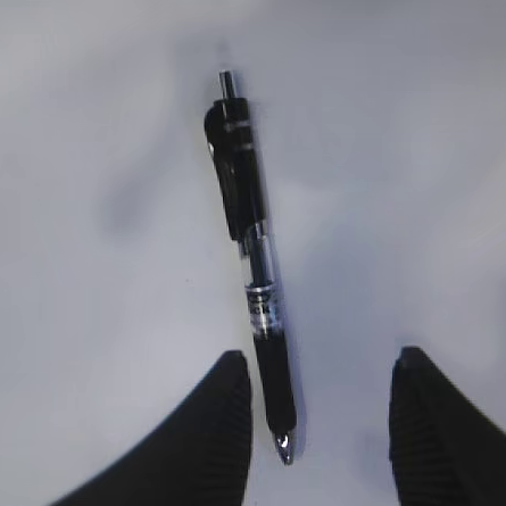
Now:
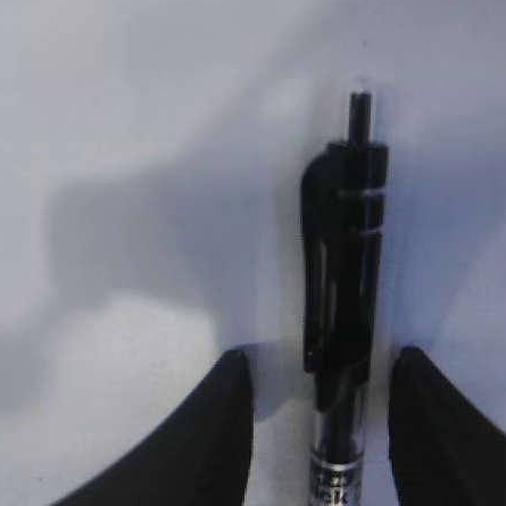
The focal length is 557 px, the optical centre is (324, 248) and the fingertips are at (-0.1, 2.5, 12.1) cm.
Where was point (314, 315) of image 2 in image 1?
[227, 205]
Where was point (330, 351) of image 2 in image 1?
[240, 218]
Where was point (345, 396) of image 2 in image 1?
[252, 245]
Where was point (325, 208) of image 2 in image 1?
[220, 139]
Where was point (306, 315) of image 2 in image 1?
[223, 204]
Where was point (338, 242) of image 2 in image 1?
[230, 156]
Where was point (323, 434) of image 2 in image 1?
[250, 272]
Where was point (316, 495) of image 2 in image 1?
[252, 312]
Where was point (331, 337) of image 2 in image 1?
[238, 211]
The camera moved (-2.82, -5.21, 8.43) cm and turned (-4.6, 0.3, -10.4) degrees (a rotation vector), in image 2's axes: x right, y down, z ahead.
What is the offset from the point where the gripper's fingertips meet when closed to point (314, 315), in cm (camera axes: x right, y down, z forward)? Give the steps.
In image 1: (227, 205)
Lens distortion: small
With the camera's turn undone = (227, 205) rotated by (4.6, -0.3, 10.4) degrees = (236, 142)
Disparity in y = 142 − 315 = -173 px
Pixels from centre = 142 − 248 = -106 px
Depth = (focal length × move down − pixels from centre × move ahead) ÷ disparity = (557 × (-5.21) − (-106) × 8.43) ÷ (-173) = (-2901.97 − (-893.58)) ÷ (-173) = -2008.39 ÷ (-173) = 11.6 cm
Right of the camera = (x − centre x) × depth ÷ focal length = (314 − 324) × 11.6 ÷ 557 = -0.2 cm
Down from the camera = (y − centre y) × depth ÷ focal length = (315 − 248) × 11.6 ÷ 557 = 1.4 cm
From the fingertips = (right, down, depth) − fingertips = (-0.2, 1.4, 11.6) − (-0.1, 2.5, 12.1) = (-0.1, -1.1, -0.5) cm
Is that point where the fingertips would close? maybe
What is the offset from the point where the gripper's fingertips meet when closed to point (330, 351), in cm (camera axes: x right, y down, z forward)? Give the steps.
In image 1: (240, 218)
Lens distortion: small
With the camera's turn undone = (240, 218) rotated by (4.6, -0.3, 10.4) degrees = (247, 158)
Disparity in y = 158 − 351 = -193 px
Pixels from centre = 158 − 248 = -90 px
Depth = (focal length × move down − pixels from centre × move ahead) ÷ disparity = (557 × (-5.21) − (-90) × 8.43) ÷ (-193) = (-2901.97 − (-758.7)) ÷ (-193) = -2143.27 ÷ (-193) = 11.1 cm
Right of the camera = (x − centre x) × depth ÷ focal length = (330 − 324) × 11.1 ÷ 557 = 0.1 cm
Down from the camera = (y − centre y) × depth ÷ focal length = (351 − 248) × 11.1 ÷ 557 = 2.1 cm
From the fingertips = (right, down, depth) − fingertips = (0.1, 2.1, 11.1) − (-0.1, 2.5, 12.1) = (0.2, -0.4, -1.0) cm
Is that point where the fingertips would close? yes
